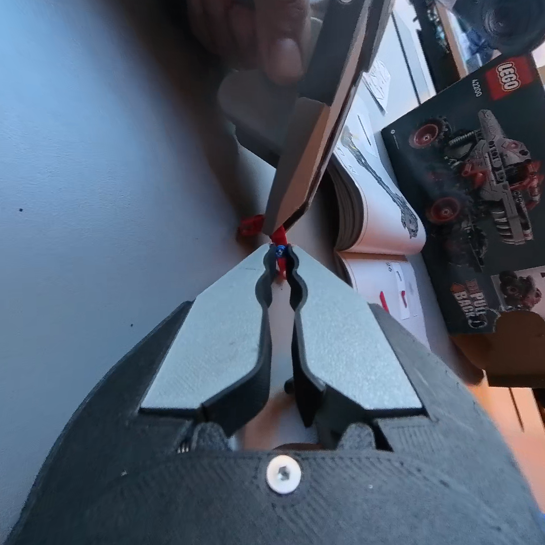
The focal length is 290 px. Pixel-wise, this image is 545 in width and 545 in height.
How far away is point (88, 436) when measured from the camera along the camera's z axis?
60 mm

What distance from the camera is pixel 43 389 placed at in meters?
0.093

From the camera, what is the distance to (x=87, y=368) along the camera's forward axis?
0.102m

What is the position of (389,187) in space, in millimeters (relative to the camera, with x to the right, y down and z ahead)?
(115, -83, 278)

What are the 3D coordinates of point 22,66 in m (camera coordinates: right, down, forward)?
(-0.094, -0.077, 0.113)

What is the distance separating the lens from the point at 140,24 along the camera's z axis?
0.154 meters

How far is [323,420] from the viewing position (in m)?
0.072

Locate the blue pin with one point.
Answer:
(281, 249)

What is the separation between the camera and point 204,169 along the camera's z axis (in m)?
0.158

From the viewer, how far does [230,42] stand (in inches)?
6.24

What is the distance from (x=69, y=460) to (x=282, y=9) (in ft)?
0.554

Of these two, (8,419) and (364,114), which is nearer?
(8,419)

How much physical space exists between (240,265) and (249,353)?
47 millimetres

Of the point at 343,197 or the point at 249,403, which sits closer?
the point at 249,403

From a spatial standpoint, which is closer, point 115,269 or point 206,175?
point 115,269

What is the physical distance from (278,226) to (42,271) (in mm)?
97

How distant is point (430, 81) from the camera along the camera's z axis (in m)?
0.635

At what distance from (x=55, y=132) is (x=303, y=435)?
7.06 inches

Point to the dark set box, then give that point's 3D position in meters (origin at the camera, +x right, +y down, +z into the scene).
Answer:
(497, 199), at (0.227, -0.073, 0.285)
